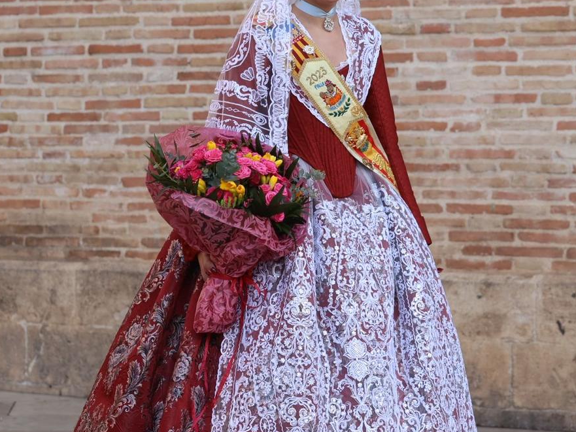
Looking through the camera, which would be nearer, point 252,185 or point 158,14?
point 252,185

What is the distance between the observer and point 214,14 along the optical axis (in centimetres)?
807

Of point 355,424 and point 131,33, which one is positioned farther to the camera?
point 131,33

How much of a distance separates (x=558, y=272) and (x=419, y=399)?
3241 mm

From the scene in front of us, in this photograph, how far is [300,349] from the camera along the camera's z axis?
4.30 m

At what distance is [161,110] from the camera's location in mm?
8216

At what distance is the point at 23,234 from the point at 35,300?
15.3 inches

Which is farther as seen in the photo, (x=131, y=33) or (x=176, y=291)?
(x=131, y=33)

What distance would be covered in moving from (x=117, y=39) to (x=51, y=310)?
1493mm

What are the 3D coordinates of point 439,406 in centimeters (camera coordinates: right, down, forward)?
(43, 55, 441)

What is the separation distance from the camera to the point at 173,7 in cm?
816

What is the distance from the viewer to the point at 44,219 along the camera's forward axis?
27.9 feet

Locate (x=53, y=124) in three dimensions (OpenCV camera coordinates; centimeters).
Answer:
(-126, -49, 846)

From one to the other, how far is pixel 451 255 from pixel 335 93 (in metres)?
3.15

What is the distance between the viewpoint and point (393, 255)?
453 centimetres

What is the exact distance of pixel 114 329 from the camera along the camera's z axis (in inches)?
321

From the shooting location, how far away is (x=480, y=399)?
24.9ft

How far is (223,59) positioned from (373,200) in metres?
3.56

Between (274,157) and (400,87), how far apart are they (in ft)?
11.2

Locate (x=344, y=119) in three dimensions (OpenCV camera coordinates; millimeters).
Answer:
(168, -289, 4634)

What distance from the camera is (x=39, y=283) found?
840cm
